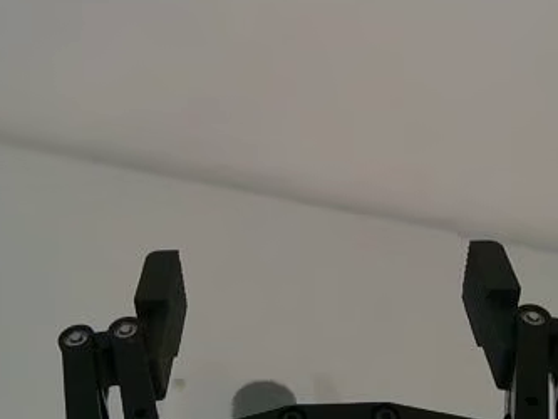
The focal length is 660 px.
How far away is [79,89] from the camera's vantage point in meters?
0.478

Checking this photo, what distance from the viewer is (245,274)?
1.287 feet

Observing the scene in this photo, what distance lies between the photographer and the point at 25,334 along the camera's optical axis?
34.0 cm

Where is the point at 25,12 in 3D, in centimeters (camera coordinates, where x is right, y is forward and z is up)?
(-17.5, 45.6, 13.7)

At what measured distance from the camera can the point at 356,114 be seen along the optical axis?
426mm

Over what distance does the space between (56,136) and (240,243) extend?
7.49 inches

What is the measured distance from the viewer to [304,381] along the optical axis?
331 mm

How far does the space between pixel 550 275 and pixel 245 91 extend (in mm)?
228

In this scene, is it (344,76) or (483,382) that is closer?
(483,382)

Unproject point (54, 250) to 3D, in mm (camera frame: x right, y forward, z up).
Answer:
(-133, 395, -24)

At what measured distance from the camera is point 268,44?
41.6 centimetres

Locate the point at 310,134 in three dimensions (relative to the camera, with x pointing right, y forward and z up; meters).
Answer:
(0.022, 0.444, 0.051)

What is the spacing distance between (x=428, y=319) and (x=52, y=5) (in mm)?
320

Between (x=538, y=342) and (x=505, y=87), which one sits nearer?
(x=538, y=342)

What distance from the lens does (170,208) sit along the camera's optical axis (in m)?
0.440

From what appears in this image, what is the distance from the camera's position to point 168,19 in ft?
1.402

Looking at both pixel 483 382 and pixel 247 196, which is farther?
pixel 247 196

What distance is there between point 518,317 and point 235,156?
13.27 inches

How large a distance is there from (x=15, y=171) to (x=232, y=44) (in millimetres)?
175

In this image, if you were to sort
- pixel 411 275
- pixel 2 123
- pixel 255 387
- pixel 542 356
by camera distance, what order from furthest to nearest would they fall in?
pixel 2 123, pixel 411 275, pixel 255 387, pixel 542 356

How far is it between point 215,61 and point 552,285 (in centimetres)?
25.7

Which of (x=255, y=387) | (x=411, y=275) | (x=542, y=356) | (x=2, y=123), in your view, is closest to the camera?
(x=542, y=356)

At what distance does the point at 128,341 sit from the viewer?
5.90 inches
